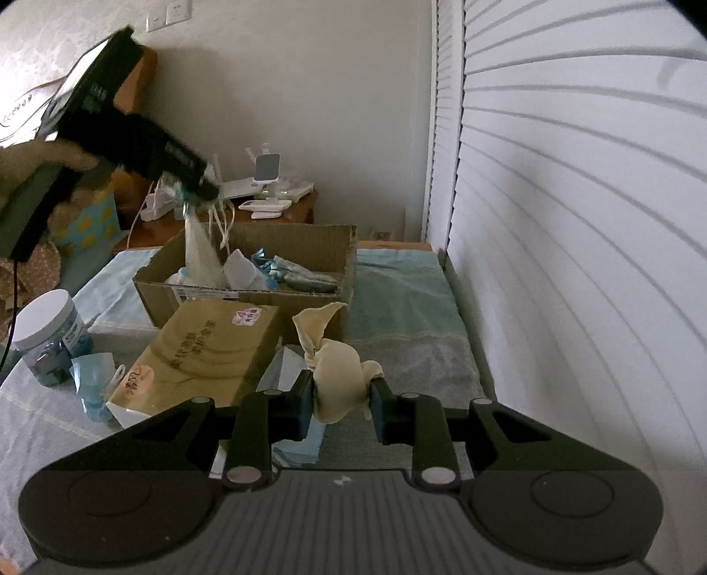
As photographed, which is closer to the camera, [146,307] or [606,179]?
[606,179]

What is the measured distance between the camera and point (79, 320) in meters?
0.29

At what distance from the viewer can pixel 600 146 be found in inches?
4.55

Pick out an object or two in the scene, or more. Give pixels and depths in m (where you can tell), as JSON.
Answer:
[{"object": "closed brown carton", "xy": [203, 350], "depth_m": 0.224}, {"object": "small cream cloth pouch", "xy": [337, 375], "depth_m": 0.127}, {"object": "white-lidded jar", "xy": [46, 338]}, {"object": "open cardboard box", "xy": [248, 294], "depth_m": 0.279}]

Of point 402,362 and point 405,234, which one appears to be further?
point 405,234

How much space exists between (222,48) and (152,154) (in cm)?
87.8

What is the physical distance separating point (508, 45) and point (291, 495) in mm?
339

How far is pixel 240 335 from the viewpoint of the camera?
23.8 centimetres

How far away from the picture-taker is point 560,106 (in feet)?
0.48

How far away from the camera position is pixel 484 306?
321 millimetres

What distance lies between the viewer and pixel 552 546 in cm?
3.3

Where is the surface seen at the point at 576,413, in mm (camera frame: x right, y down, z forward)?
(129, 60, 141)

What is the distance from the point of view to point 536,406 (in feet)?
0.62

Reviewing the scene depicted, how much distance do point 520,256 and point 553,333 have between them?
0.08 m

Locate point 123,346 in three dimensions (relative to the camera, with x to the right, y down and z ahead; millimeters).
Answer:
(-251, 47, 316)

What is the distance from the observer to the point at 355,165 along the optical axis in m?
0.92

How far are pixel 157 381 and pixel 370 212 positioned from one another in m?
0.90

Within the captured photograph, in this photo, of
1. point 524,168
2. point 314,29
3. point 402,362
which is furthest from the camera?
point 314,29
